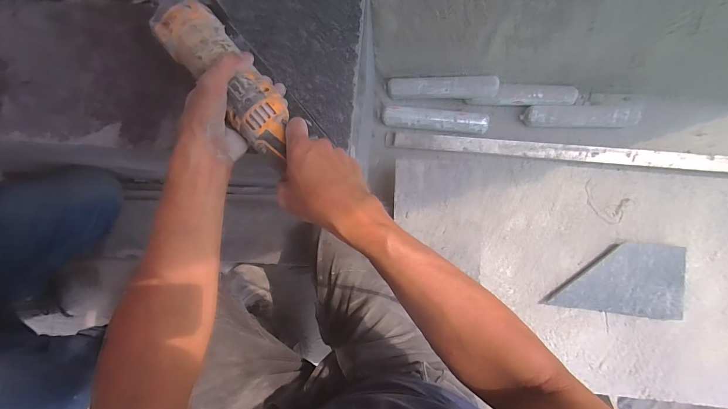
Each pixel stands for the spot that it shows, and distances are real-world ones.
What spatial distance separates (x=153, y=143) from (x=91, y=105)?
11.5 cm

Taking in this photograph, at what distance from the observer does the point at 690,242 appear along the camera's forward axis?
81.2 cm

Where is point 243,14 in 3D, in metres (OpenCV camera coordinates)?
(-0.173, -0.272, 0.466)

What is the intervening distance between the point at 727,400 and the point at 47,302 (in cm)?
168.0

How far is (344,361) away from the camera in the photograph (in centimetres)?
44.4

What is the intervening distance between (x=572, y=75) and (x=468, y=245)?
478mm

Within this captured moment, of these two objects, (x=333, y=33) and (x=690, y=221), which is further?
(x=690, y=221)

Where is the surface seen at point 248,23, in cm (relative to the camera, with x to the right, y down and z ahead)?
(-16.5, -25.9, 46.6)

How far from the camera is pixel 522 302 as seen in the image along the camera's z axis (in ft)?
2.696

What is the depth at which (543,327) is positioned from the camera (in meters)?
0.811

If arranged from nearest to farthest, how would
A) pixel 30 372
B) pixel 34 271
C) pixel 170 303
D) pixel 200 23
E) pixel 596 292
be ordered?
pixel 170 303 → pixel 200 23 → pixel 30 372 → pixel 34 271 → pixel 596 292

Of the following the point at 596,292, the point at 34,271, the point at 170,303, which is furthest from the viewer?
the point at 596,292

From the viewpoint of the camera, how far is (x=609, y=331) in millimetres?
811

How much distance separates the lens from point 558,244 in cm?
81.9

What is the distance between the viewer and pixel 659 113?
0.800 m

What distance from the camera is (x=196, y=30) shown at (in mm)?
380

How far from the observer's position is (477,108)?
0.862 m

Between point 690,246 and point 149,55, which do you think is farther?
point 690,246

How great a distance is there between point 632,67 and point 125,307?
993mm

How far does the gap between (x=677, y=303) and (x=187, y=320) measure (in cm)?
104.7

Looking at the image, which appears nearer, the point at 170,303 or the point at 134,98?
the point at 170,303

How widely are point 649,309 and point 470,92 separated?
2.249 feet

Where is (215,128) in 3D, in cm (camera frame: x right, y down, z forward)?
(-16.2, -8.4, 35.5)
